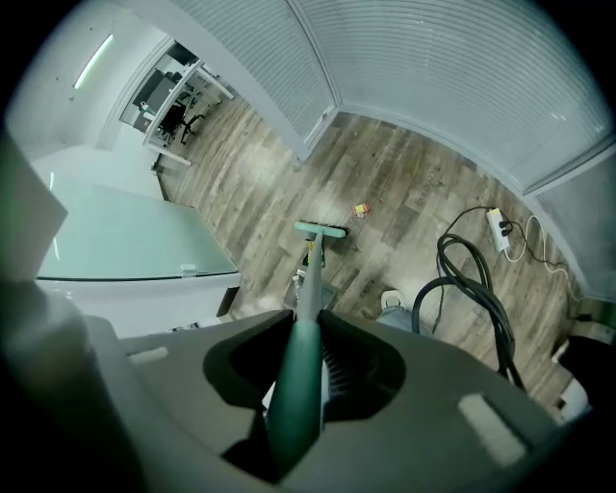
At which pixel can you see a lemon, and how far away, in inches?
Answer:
The camera can't see the lemon from here.
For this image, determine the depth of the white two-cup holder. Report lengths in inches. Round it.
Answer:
There isn't a white two-cup holder in this view.
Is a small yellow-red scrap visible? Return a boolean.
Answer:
true
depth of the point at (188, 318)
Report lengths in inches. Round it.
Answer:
around 29 in
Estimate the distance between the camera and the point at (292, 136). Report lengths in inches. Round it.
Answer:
around 28 in
